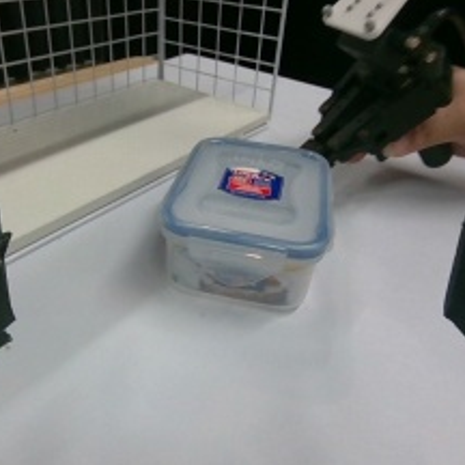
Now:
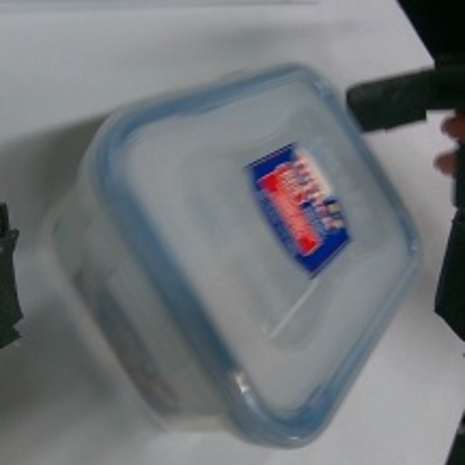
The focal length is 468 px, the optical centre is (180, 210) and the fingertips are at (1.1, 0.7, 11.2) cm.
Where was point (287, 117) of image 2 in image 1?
[216, 161]
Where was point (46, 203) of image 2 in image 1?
[161, 271]
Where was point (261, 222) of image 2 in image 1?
[242, 198]
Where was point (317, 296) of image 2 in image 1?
[286, 203]
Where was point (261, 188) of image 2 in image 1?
[230, 190]
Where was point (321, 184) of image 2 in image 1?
[252, 170]
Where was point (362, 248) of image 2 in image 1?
[292, 176]
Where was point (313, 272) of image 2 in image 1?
[277, 198]
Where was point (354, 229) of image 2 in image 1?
[281, 173]
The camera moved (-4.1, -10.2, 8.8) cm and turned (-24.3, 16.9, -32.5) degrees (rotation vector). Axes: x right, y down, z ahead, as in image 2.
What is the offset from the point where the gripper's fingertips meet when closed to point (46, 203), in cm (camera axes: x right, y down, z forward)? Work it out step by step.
Match in image 1: (161, 271)
Lens distortion: small
Without the rotation = (161, 271) rotated by (24.3, -16.9, 32.5) degrees = (45, 10)
Shift in y = 10 - 203 = -193 px
Pixels from centre = 10 - 210 = -200 px
Depth = (focal length * move down - pixels from centre * move ahead) / shift = (468 * (-10.2) - (-200) * 8.8) / (-193) = (-4773.6 - (-1760)) / (-193) = -3013.6 / (-193) = 15.6 cm
Right of the camera = (x - centre x) * depth / focal length = (46 - 180) * 15.6 / 468 = -4.5 cm
Down from the camera = (y - centre y) * depth / focal length = (203 - 210) * 15.6 / 468 = -0.2 cm
From the fingertips = (right, down, depth) - fingertips = (-4.5, -0.2, 15.6) - (1.1, 0.7, 11.2) = (-5.6, -0.9, 4.4) cm
Would closing now pinch that exact spot? no
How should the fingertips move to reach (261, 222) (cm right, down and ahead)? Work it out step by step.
Match in image 1: (242, 198)
Lens distortion: small
Without the rotation = (242, 198) rotated by (24.3, -16.9, 32.5) degrees = (164, -6)
Shift in y = -6 - 222 = -228 px
Pixels from centre = -6 - 210 = -216 px
Depth = (focal length * move down - pixels from centre * move ahead) / shift = (468 * (-10.2) - (-216) * 8.8) / (-228) = (-4773.6 - (-1900.8)) / (-228) = -2872.8 / (-228) = 12.6 cm
Right of the camera = (x - centre x) * depth / focal length = (261 - 180) * 12.6 / 468 = 2.2 cm
Down from the camera = (y - centre y) * depth / focal length = (222 - 210) * 12.6 / 468 = 0.3 cm
From the fingertips = (right, down, depth) - fingertips = (2.2, 0.3, 12.6) - (1.1, 0.7, 11.2) = (1.1, -0.4, 1.4) cm
Would closing now pinch that exact spot? maybe
